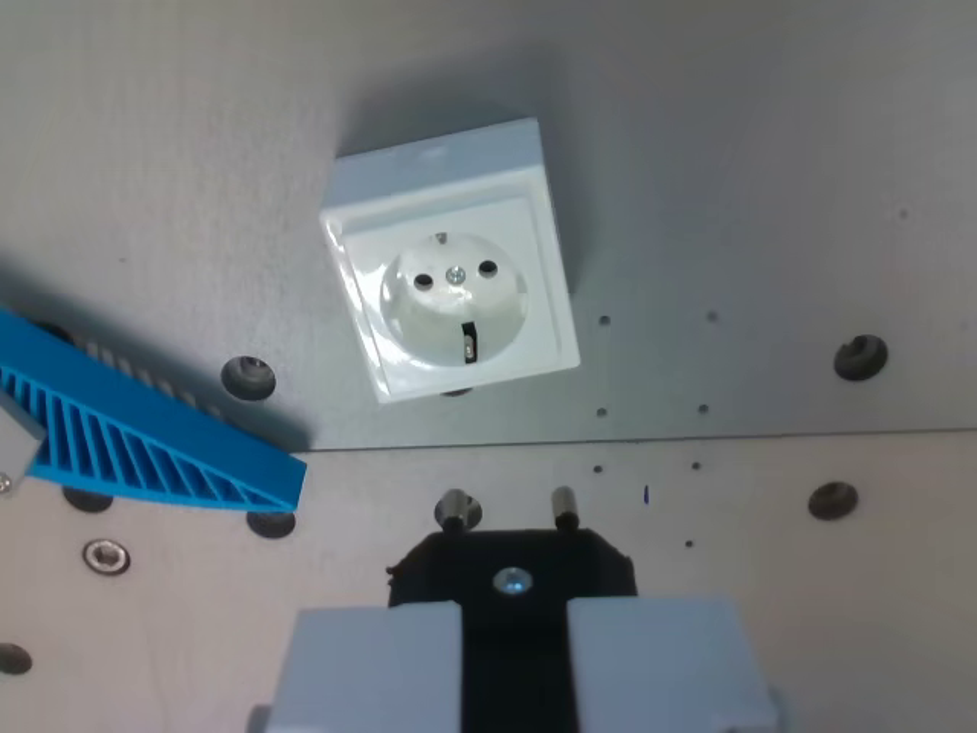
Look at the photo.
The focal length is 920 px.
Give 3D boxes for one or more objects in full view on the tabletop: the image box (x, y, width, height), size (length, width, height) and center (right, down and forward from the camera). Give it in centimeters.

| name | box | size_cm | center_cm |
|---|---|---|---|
| white power socket | [321, 119, 259, 283] | [5.8, 5.7, 5.0] | [-0.9, -3.2, 26.2] |

